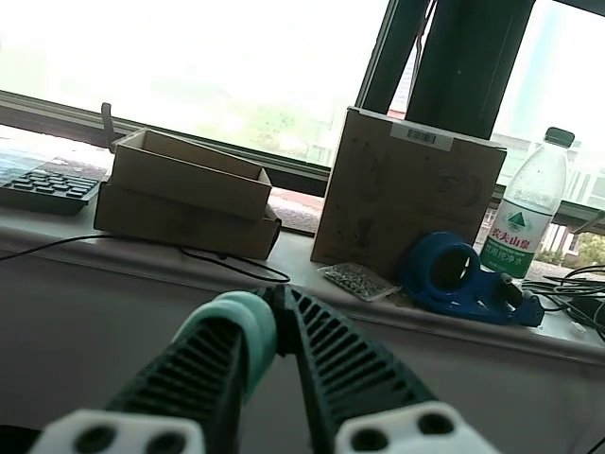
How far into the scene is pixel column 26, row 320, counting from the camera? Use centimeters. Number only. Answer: 46.4
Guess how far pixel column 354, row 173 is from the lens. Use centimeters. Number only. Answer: 54.0
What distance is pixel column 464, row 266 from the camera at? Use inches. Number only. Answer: 23.6
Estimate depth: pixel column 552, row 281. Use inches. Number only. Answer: 30.3
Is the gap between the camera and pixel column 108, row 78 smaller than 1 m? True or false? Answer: True
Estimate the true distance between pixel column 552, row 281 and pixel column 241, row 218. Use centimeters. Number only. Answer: 59.4
